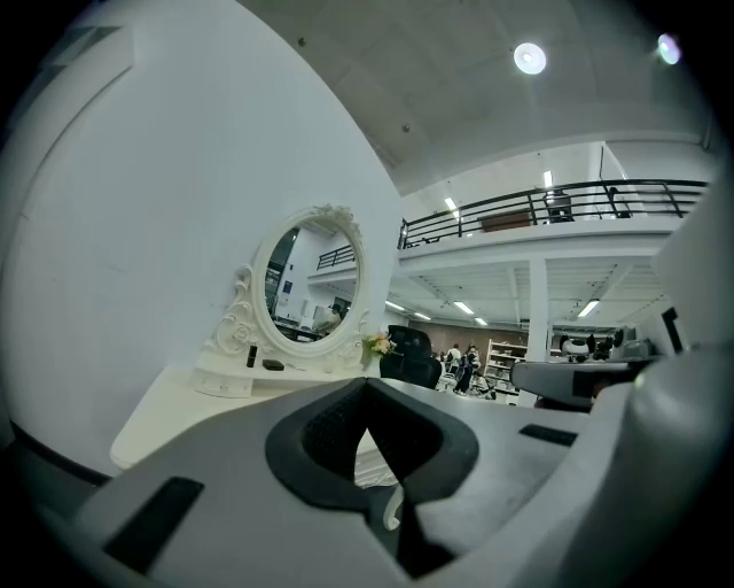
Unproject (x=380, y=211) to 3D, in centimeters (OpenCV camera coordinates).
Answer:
(10.0, -50.2, 100.7)

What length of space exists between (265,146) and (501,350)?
7.55 meters

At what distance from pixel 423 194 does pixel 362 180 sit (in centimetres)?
451.4

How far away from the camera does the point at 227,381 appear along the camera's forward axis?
1.316 ft

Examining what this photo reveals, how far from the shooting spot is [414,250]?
3234mm

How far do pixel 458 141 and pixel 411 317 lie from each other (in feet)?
15.88

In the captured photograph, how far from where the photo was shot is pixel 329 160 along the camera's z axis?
2.467ft

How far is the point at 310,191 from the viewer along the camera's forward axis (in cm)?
69.1

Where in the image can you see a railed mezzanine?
(552, 211)

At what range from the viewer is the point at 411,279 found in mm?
3753

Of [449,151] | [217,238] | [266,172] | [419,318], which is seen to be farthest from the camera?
[419,318]

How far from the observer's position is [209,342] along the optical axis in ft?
1.50

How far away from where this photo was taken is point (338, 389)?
3.69 inches

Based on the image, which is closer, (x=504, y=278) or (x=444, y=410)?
(x=444, y=410)

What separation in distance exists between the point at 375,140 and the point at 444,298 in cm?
448.8

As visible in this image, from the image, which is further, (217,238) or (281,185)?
(281,185)

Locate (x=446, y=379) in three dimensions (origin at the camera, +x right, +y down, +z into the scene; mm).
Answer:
(2406, 2510, 4465)

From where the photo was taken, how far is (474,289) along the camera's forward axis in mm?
3574
